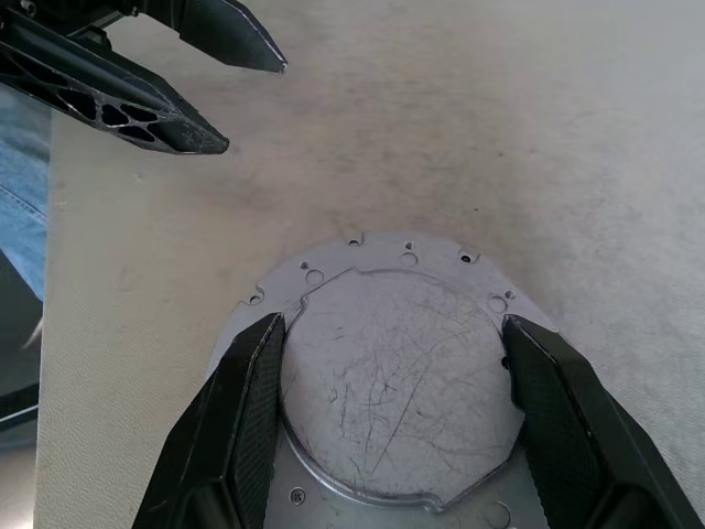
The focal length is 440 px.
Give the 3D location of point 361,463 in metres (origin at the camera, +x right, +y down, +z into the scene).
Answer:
(0.003, 0.040, 0.086)

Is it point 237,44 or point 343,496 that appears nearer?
point 343,496

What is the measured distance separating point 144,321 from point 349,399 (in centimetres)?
8.8

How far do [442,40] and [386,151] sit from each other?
115 millimetres

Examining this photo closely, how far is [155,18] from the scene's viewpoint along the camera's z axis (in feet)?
0.638

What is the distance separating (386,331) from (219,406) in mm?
43

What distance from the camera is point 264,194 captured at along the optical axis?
187 mm

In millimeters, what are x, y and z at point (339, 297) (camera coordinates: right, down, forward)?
(-2, 9, 109)

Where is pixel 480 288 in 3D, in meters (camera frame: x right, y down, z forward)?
(0.034, 0.007, 0.112)

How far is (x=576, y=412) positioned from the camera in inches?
2.81

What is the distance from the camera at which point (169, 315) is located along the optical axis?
14.8 cm

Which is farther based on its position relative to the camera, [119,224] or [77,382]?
[119,224]

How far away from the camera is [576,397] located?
2.89 inches

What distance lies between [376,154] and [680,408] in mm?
146

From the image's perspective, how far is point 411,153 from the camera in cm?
20.2

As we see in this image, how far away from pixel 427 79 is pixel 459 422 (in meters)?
0.203

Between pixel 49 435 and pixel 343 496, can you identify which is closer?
pixel 343 496

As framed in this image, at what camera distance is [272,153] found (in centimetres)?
20.3

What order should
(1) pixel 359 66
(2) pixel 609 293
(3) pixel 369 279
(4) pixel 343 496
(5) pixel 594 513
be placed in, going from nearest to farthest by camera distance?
(5) pixel 594 513
(4) pixel 343 496
(3) pixel 369 279
(2) pixel 609 293
(1) pixel 359 66

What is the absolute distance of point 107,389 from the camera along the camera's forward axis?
13.3 centimetres

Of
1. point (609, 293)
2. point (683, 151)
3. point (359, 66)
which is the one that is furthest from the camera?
point (359, 66)

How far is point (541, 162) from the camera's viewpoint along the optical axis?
0.642 feet

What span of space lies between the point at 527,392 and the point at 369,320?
0.037 metres
